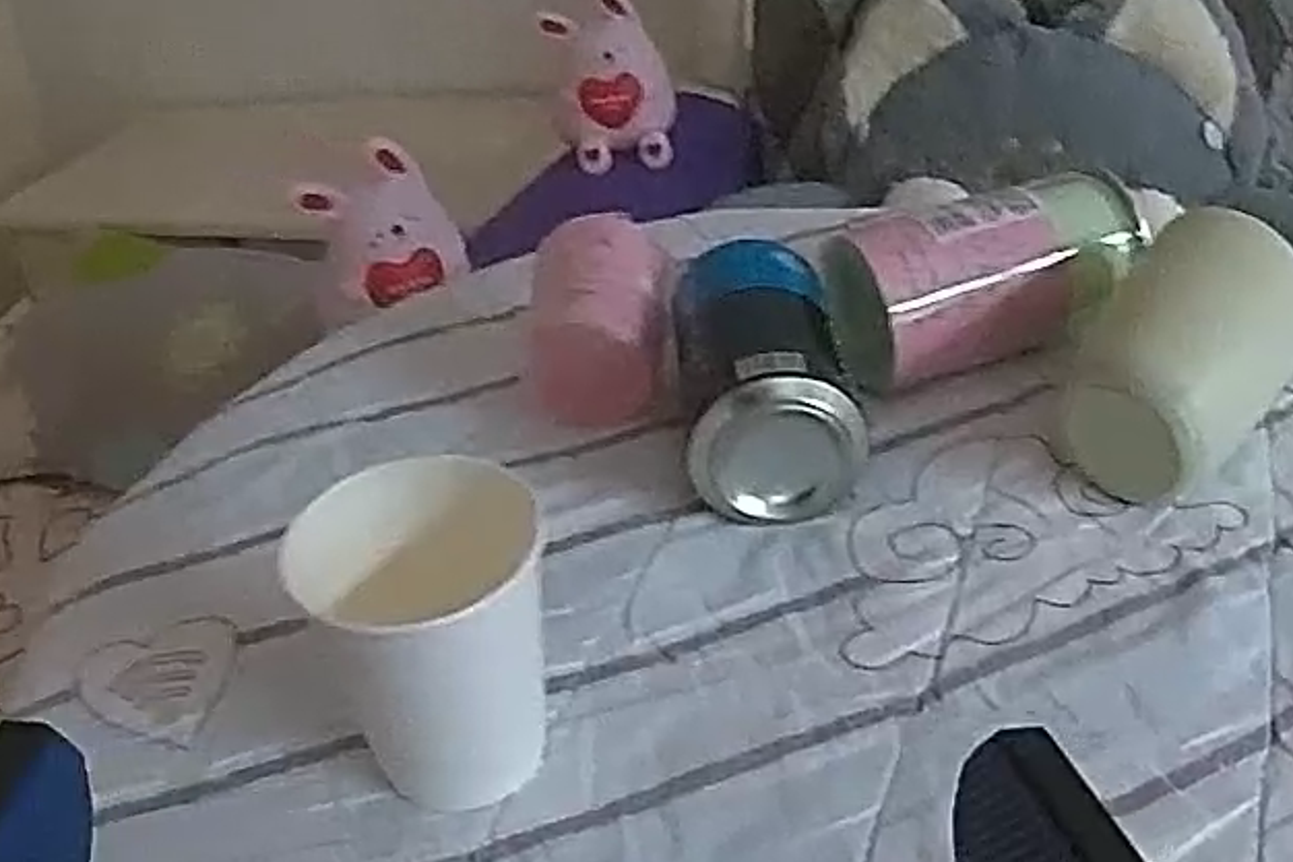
### Width across the pink bottle at (602, 273), please.
A) 0.087 metres B) 0.054 metres C) 0.034 metres D) 0.021 metres
B)

### Camera-to-pink bottle at (602, 273) range?
A) 0.524 metres B) 0.321 metres
A)

### The length of the pink bottle at (602, 273) is what?
A) 0.092 metres B) 0.161 metres C) 0.052 metres D) 0.030 metres
A)

